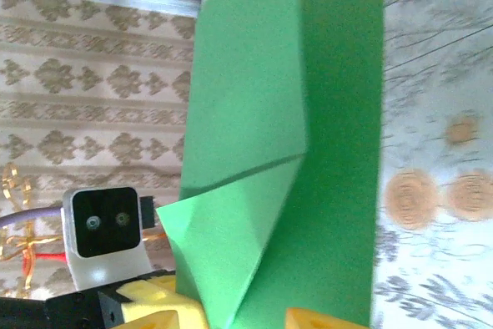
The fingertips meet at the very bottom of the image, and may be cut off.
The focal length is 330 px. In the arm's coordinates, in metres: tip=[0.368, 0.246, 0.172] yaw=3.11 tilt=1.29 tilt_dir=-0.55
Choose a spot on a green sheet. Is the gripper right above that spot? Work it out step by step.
Green sheet: at (269, 229)
Spot straight below the gripper: (316, 313)
Error right in the picture ≈ -0.009 m
Error up in the picture ≈ 0.027 m
Picture right, in the arm's axes = (cos(yaw), sin(yaw)) = (cos(3.11), sin(3.11)) = (-1.000, 0.032)
Picture up, in the arm's axes = (-sin(yaw), cos(yaw)) = (-0.032, -1.000)
Move = error right · picture right + error up · picture up = -0.009 · (-1.000, 0.032) + 0.027 · (-0.032, -1.000) = (0.008, -0.027) m
Target = tip + move = (0.368, 0.246) + (0.008, -0.027) = (0.376, 0.219) m
Distance to move = √(0.008² + (-0.027)²) = 0.028 m
Lined up (within 0.02 m)? 0.028 ≥ 0.02, so no
